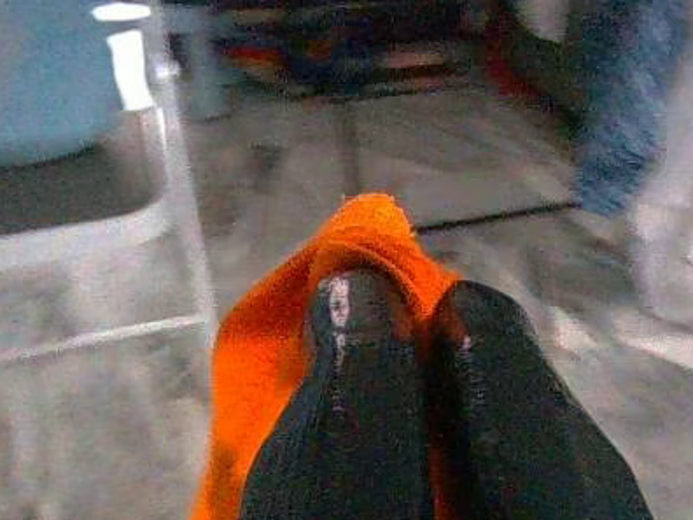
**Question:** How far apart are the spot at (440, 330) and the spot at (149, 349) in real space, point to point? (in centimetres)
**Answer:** 118.2 cm

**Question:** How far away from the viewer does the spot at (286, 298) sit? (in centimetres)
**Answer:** 11.5 cm

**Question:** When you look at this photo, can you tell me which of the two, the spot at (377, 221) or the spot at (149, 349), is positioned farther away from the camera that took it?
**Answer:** The spot at (149, 349)

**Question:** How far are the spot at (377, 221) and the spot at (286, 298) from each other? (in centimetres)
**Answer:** 2.3 cm

